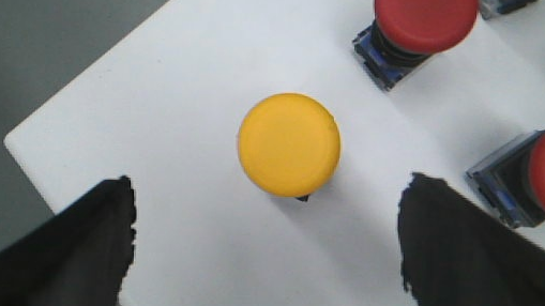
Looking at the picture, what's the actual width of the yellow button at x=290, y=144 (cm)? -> 3.7 centimeters
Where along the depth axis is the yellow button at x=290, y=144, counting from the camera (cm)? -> 19.2 centimeters
